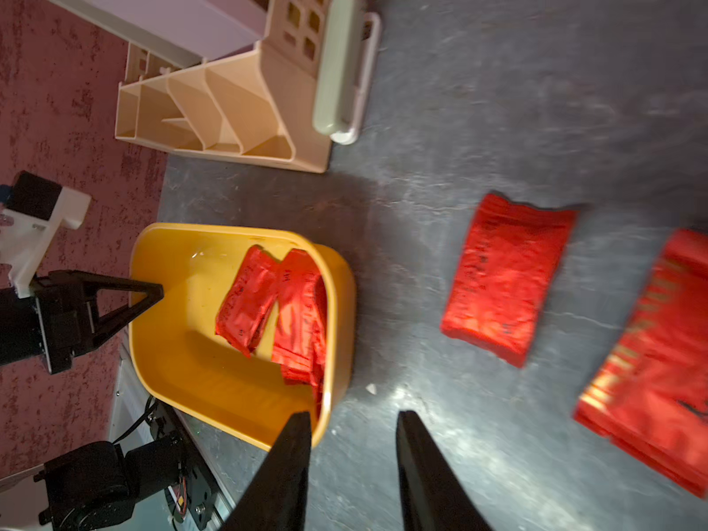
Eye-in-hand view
Q: How much lateral travel brings the tool tip in line with the bag at x=679, y=391?
A. right 158 mm
B. left 158 mm
A: A
Q: Along the approach vector, what's the offset from the TCP to the bag at x=679, y=391?
A. 41 mm
B. 20 mm
C. 84 mm
A: A
